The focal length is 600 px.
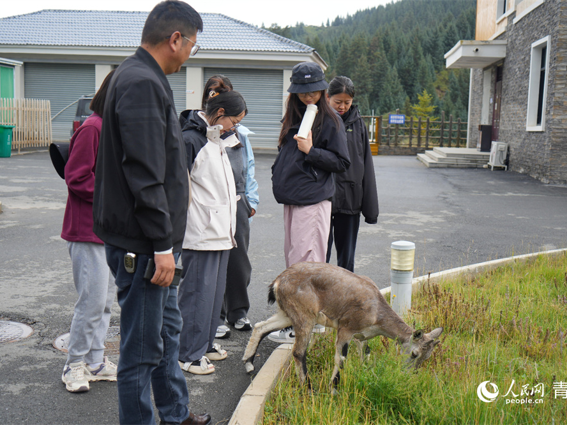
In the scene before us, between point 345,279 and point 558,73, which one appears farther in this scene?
point 558,73

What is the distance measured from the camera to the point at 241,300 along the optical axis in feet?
16.4

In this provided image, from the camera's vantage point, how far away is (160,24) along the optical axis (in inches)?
107

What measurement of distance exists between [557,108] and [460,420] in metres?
15.3

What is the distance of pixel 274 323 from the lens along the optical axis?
13.1 ft

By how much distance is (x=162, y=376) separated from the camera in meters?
3.11

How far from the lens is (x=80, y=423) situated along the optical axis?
135 inches

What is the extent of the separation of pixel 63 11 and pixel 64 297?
3319cm

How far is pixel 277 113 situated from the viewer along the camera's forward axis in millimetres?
28673

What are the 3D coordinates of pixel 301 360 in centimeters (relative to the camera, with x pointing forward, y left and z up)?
(371, -11, -91)

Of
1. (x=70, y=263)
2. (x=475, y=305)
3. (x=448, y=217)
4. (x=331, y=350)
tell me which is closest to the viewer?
(x=331, y=350)

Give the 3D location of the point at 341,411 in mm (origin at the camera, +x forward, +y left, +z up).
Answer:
(3324, -324, -1107)

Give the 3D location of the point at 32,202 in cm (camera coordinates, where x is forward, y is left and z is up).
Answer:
(1132, 474, 19)

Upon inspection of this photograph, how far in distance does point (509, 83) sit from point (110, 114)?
2206cm

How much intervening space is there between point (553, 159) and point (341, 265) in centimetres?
1354

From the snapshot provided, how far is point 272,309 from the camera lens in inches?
223

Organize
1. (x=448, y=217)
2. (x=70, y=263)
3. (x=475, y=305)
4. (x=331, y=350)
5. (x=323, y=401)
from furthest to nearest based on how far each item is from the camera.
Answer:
(x=448, y=217) → (x=70, y=263) → (x=475, y=305) → (x=331, y=350) → (x=323, y=401)

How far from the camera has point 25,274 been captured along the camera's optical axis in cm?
660

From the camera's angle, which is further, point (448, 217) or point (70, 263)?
point (448, 217)

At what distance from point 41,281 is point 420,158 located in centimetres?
2276

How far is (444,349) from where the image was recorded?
4.06 meters

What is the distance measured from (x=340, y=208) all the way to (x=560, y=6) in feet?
47.0
